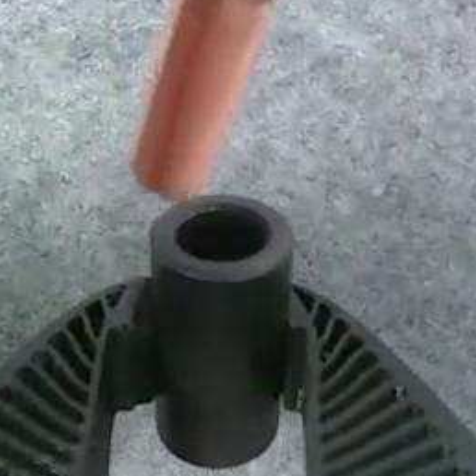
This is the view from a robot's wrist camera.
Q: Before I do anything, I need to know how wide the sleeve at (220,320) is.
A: 2 centimeters
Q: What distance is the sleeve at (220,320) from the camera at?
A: 11 centimeters
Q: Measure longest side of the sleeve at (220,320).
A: 4 centimeters
